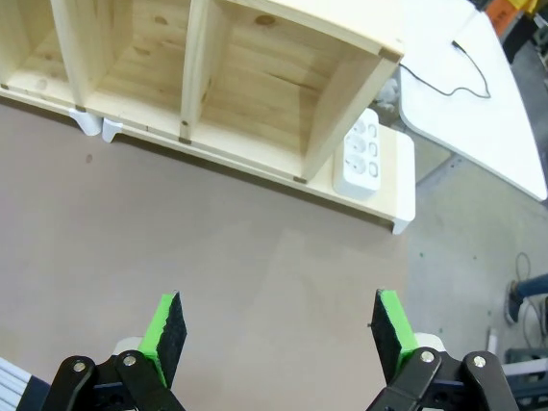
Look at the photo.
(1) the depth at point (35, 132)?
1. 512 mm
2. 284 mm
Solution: 1
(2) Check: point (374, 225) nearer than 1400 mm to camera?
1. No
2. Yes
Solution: 2
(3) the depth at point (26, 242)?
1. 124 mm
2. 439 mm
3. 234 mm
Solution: 2
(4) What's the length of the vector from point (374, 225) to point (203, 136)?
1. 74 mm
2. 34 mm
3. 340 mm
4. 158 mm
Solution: 3
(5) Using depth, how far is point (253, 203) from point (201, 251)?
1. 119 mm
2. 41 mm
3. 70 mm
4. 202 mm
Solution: 1
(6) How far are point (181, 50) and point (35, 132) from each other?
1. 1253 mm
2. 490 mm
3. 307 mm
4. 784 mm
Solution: 3
